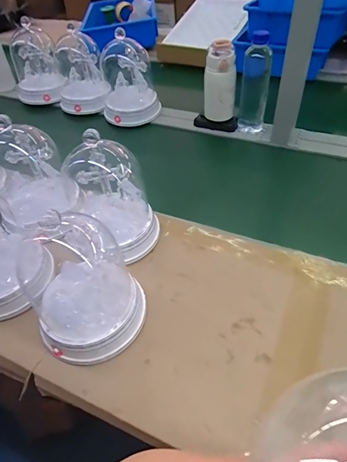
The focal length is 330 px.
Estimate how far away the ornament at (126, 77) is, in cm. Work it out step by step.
Edge pixels: (121, 27), (129, 127)
Physical size ≈ 26.6 cm
Size in the image = √((129 - 121)² + (127 - 27)²) = 100 px
Distance = focal length × physical size / size in the image = 330 × 26.6 / 100 = 87.8 cm
